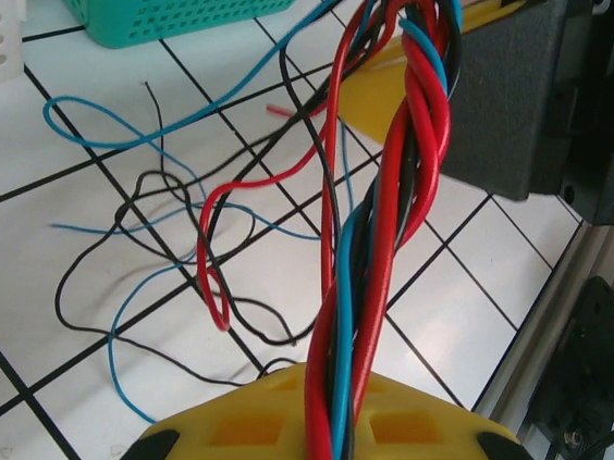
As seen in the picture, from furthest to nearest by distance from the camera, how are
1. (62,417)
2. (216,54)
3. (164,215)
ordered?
(216,54), (164,215), (62,417)

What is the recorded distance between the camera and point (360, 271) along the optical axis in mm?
67

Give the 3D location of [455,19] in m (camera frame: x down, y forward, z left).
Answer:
(-0.039, 0.079, -0.028)

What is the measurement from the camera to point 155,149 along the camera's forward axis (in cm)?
29.8

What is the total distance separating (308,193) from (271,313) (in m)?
0.103

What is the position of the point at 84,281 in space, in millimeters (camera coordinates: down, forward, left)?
(29, 245, 125)

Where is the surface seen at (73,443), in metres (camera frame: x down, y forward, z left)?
(0.104, 0.212, 0.114)

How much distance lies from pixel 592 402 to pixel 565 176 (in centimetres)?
31.1

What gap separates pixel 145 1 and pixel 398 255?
0.839 ft

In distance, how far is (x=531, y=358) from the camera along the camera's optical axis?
0.363 metres

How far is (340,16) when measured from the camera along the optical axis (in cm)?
45.6

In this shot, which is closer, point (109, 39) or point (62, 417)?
point (62, 417)

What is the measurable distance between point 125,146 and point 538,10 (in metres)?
0.255

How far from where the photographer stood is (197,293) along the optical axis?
26.9 cm

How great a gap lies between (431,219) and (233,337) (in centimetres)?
21.1

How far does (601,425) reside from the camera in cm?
34.8

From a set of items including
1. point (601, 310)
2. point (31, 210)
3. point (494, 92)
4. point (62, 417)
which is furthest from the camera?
point (601, 310)

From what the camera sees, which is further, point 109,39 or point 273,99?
point 273,99

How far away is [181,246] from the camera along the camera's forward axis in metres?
0.277

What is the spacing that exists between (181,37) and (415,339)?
0.303 metres

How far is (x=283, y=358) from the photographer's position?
10.79 inches

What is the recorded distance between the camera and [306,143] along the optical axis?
36.0 centimetres

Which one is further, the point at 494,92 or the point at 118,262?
the point at 118,262
